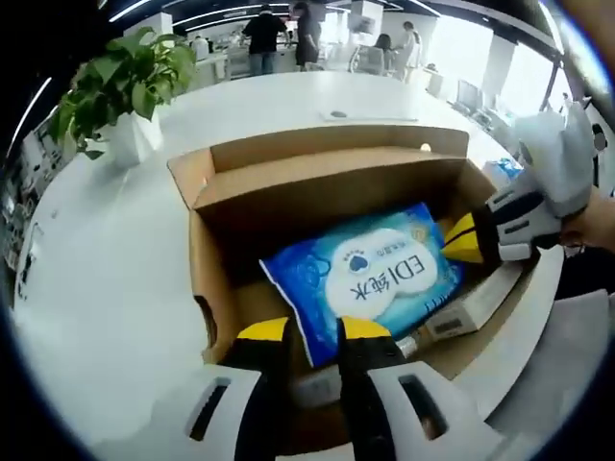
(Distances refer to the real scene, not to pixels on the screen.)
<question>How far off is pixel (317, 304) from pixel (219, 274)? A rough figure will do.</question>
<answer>8 centimeters.</answer>
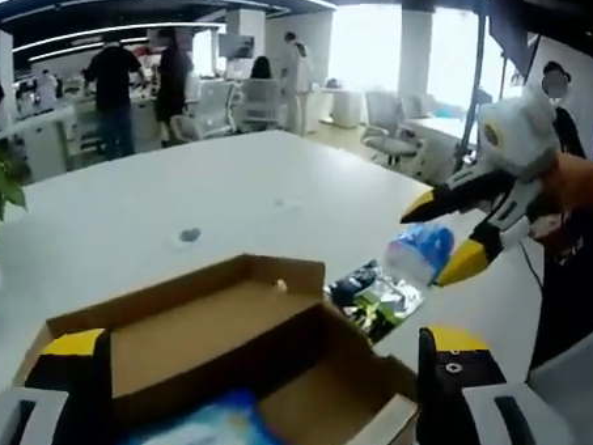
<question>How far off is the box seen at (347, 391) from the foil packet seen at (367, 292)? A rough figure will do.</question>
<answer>17 centimeters.</answer>
